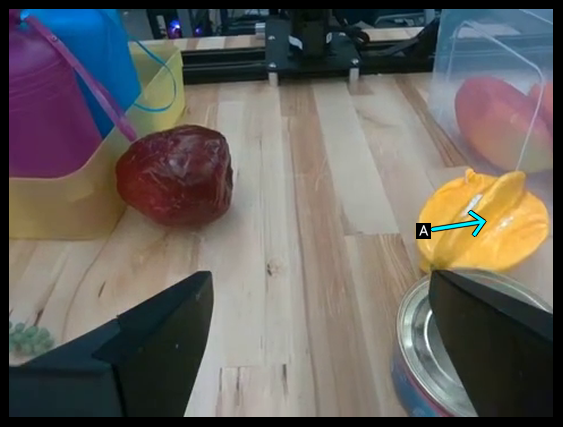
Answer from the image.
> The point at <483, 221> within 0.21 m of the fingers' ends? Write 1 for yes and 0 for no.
1
